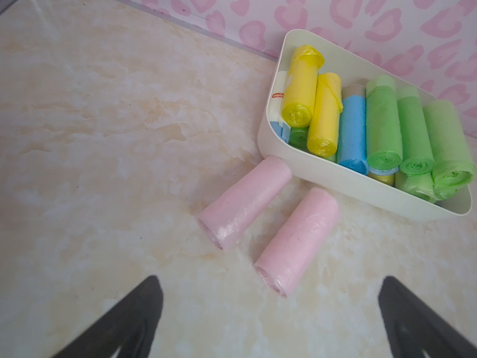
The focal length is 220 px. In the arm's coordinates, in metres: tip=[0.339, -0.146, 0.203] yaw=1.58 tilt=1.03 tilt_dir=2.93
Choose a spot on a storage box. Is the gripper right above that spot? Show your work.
Storage box: pixel (356, 183)
Spot straight below the gripper: (211, 294)
Error right in the picture ~ 0.180 m
Error up in the picture ~ 0.128 m
Picture right, in the arm's axes = (cos(yaw), sin(yaw)) = (cos(1.58), sin(1.58)) = (-0.009, 1.000)
Picture up, in the arm's axes = (-sin(yaw), cos(yaw)) = (-1.000, -0.009)
Move = error right * picture right + error up * picture up = 0.180 * (-0.009, 1.000) + 0.128 * (-1.000, -0.009) = (-0.130, 0.179) m
Target = tip + move = (0.339, -0.146) + (-0.130, 0.179) = (0.209, 0.033) m
Length of the move = sqrt((-0.130)**2 + 0.179**2) = 0.221 m
Lined up (within 0.02 m)? 0.221 >= 0.02, so no
